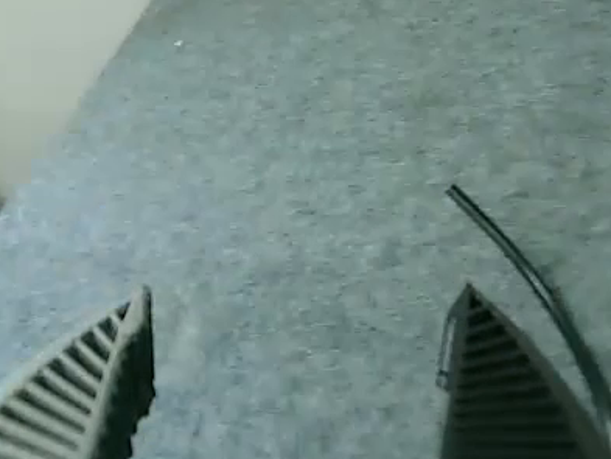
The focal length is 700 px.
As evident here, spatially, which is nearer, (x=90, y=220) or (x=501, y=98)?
(x=501, y=98)

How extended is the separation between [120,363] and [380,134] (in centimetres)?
30.8

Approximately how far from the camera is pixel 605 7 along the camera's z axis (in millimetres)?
382

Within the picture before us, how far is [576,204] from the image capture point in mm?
316

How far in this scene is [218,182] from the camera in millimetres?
425

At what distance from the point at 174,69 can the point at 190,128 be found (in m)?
0.084

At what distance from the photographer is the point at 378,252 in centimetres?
34.3

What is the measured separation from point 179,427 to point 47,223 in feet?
0.706

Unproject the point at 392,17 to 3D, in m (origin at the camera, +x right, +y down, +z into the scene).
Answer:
(0.056, -0.137, 0.456)

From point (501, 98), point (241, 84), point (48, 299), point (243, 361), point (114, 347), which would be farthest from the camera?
point (241, 84)

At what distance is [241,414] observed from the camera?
318mm

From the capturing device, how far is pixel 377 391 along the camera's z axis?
29.9 centimetres

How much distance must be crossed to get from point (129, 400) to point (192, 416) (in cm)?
23.3

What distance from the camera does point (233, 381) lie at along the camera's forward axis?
330 mm

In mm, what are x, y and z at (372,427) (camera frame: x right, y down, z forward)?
(26, 78, 290)

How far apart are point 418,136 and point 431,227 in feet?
0.208

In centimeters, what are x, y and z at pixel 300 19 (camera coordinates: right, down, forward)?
(-0.3, -15.2, 50.1)

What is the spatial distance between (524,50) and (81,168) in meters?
0.308

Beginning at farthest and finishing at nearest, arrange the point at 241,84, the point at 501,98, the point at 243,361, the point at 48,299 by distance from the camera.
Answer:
the point at 241,84 → the point at 48,299 → the point at 501,98 → the point at 243,361

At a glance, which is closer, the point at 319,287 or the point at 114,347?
the point at 114,347

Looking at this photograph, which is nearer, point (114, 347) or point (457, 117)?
point (114, 347)

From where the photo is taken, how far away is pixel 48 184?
0.507 metres

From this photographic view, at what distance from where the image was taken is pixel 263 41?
0.505m
